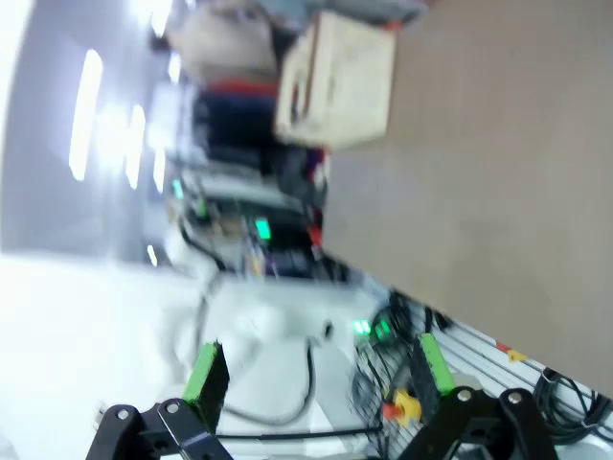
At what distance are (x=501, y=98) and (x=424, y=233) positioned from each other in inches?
8.71

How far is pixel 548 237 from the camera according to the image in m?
0.285

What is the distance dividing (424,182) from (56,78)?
2.383 meters

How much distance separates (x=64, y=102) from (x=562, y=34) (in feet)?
8.264

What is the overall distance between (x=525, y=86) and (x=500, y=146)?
0.252 feet

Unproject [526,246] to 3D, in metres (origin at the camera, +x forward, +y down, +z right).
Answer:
(0.311, 0.009, 0.221)

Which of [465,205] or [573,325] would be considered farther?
[465,205]

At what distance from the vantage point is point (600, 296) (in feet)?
0.726

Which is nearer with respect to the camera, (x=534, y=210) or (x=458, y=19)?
(x=534, y=210)

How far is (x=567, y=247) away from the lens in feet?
0.858

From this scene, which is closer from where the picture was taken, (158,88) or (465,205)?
(465,205)

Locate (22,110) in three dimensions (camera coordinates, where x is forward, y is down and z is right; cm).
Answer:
(149.1, -77.7, -176.4)

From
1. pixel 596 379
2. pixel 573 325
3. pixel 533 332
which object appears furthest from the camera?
pixel 533 332

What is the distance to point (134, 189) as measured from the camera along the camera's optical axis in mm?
2350

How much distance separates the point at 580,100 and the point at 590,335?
21.7 cm

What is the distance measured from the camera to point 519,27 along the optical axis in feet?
0.993

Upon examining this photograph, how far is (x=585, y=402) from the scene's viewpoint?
265 millimetres

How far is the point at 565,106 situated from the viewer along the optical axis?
10.20 inches

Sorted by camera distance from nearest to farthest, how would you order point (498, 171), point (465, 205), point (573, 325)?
point (573, 325)
point (498, 171)
point (465, 205)

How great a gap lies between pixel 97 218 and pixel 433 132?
2.401 meters

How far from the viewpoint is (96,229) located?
2.180 metres

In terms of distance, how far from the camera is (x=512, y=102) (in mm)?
327

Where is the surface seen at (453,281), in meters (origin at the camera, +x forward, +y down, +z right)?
(0.419, 0.056, 0.183)
